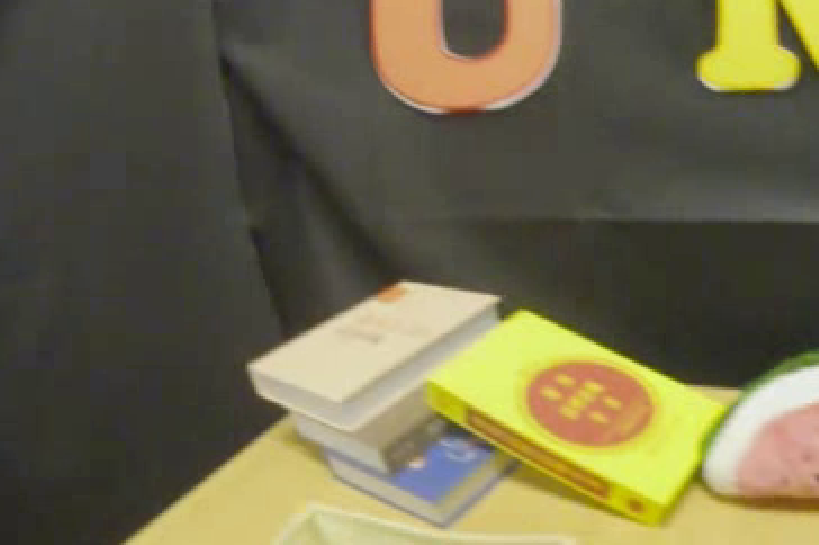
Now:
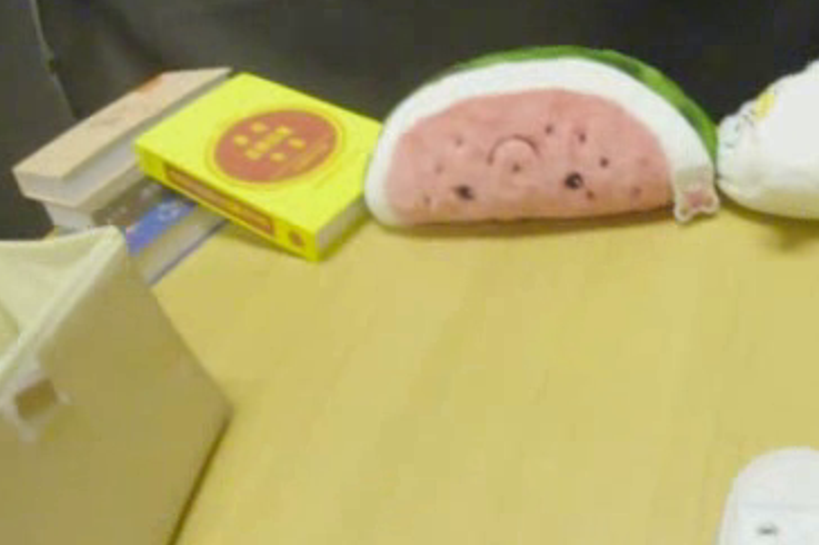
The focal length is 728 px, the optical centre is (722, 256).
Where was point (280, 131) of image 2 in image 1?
[590, 387]
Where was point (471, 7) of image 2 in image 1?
[752, 263]
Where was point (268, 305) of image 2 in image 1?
out of view
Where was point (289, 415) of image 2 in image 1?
out of view
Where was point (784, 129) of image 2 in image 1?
out of view
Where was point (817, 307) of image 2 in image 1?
out of view
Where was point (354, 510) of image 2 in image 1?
out of view
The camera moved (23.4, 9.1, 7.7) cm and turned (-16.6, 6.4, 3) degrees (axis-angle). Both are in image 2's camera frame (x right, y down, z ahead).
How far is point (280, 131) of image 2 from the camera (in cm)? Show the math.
In image 1: (590, 387)
Lens distortion: too large to triangulate
Estimated depth ~ 62.9 cm
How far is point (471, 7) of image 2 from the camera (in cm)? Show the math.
In image 1: (752, 263)
Lens distortion: too large to triangulate
Estimated depth ~ 77.8 cm
